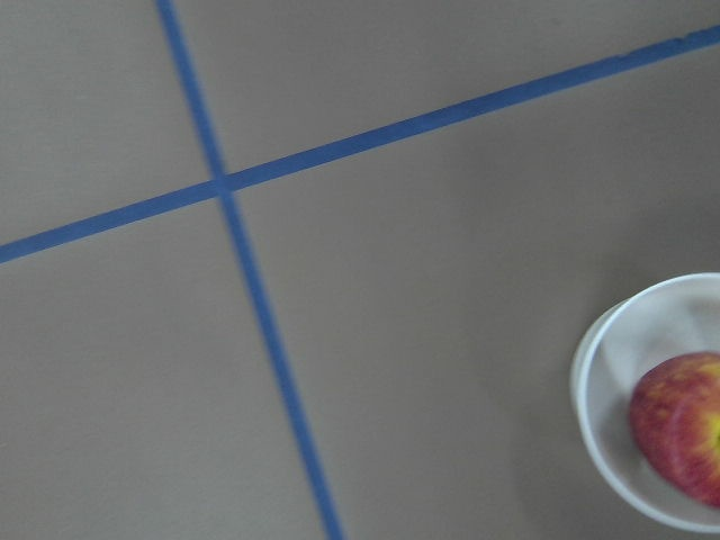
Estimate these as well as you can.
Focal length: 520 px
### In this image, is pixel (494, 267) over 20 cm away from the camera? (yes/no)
Yes

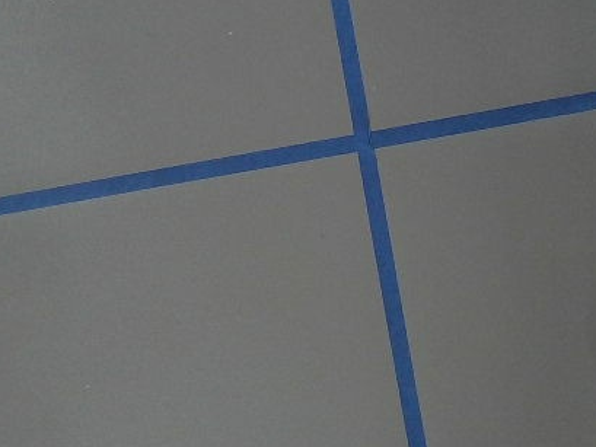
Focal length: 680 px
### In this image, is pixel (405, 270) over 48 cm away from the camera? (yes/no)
No

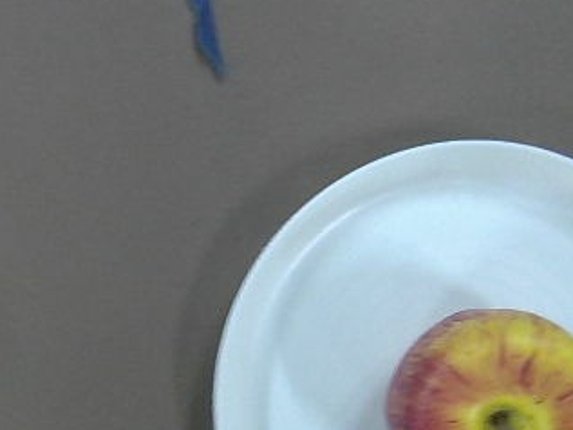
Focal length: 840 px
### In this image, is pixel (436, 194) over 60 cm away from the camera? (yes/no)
No

